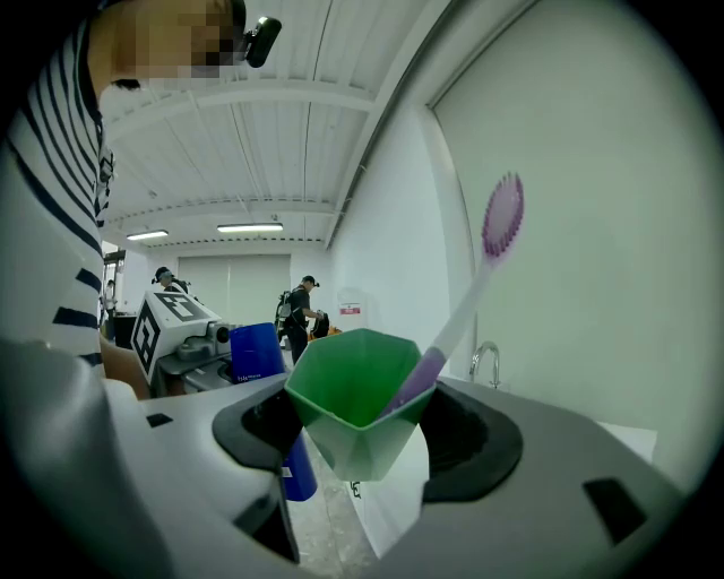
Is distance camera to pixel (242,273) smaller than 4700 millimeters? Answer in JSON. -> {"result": true}
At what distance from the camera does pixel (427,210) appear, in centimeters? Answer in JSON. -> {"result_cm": 80.9}
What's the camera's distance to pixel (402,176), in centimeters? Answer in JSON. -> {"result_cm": 101.1}
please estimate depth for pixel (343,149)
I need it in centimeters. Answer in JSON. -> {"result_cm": 156.2}
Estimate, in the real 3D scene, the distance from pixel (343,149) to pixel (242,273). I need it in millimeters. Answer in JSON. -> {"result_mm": 3418}
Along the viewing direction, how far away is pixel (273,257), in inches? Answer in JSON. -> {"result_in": 147.0}
